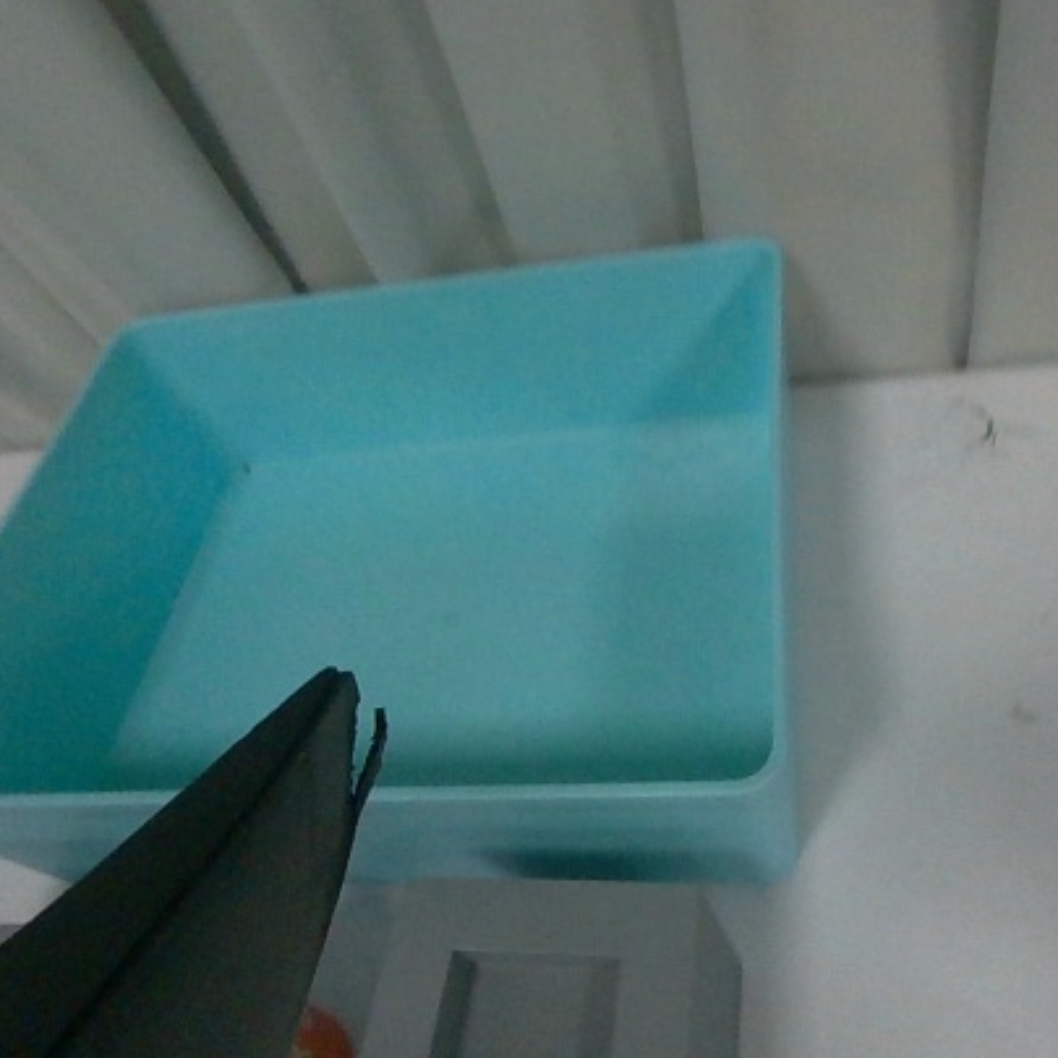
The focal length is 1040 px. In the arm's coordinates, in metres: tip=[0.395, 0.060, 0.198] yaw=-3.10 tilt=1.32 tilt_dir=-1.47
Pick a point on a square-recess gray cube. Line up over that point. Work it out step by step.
Square-recess gray cube: at (502, 967)
Going straight down, the gripper lands: below the picture
Offset right in the picture ~ -0.099 m
Offset up in the picture ~ 0.047 m
Picture right, in the arm's axes = (cos(yaw), sin(yaw)) = (cos(-3.10), sin(-3.10)) = (-0.999, -0.042)
Picture up, in the arm's axes = (-sin(yaw), cos(yaw)) = (0.042, -0.999)
Move = offset right * picture right + offset up * picture up = -0.099 * (-0.999, -0.042) + 0.047 * (0.042, -0.999) = (0.101, -0.043) m
New position = tip + move = (0.395, 0.060) + (0.101, -0.043) = (0.496, 0.017) m
Length of the move = sqrt(0.101**2 + (-0.043)**2) = 0.110 m
Lined up to begin with (within 0.02 m)? 0.110 >= 0.02, so no
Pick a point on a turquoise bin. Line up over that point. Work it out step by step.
Turquoise bin: at (489, 495)
Going straight down, the gripper lands: below the picture
Offset right in the picture ~ -0.149 m
Offset up in the picture ~ 0.284 m
Picture right, in the arm's axes = (cos(yaw), sin(yaw)) = (cos(-3.10), sin(-3.10)) = (-0.999, -0.042)
Picture up, in the arm's axes = (-sin(yaw), cos(yaw)) = (0.042, -0.999)
Move = offset right * picture right + offset up * picture up = -0.149 * (-0.999, -0.042) + 0.284 * (0.042, -0.999) = (0.161, -0.277) m
New position = tip + move = (0.395, 0.060) + (0.161, -0.277) = (0.556, -0.217) m
Length of the move = sqrt(0.161**2 + (-0.277)**2) = 0.320 m
Lined up to begin with (within 0.02 m)? 0.320 >= 0.02, so no
